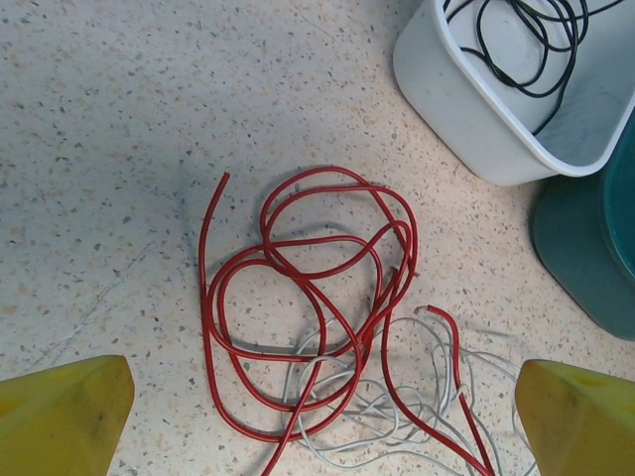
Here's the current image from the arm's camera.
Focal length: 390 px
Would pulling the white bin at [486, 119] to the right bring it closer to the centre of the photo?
no
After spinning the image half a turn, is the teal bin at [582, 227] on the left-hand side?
yes
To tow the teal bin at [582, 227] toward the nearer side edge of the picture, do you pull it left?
no
